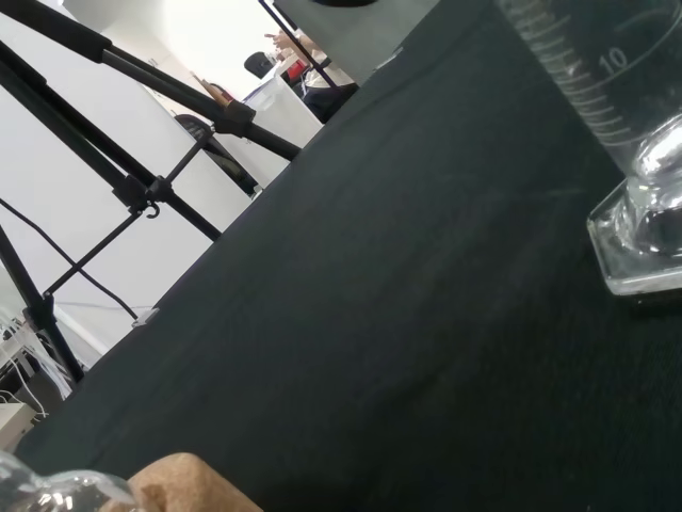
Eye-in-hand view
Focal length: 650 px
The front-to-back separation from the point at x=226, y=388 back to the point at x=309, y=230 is 117 mm.
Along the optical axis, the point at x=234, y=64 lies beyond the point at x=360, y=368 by 6138 mm.
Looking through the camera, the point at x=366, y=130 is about 539 mm away.
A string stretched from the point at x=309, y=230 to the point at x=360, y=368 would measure 207 mm.
